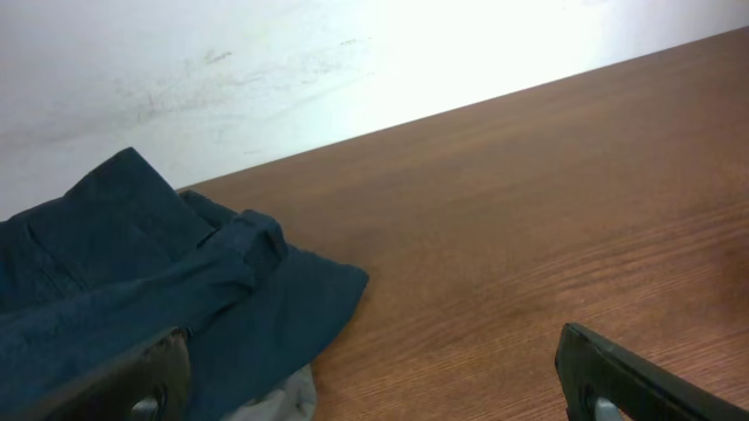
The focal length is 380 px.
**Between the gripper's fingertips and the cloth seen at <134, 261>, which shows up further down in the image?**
The gripper's fingertips.

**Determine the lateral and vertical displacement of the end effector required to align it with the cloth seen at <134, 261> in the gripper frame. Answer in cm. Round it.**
Left 18 cm, down 8 cm.

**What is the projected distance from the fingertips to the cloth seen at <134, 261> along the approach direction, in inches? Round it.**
~6 in.

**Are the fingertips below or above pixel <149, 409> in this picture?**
Above.

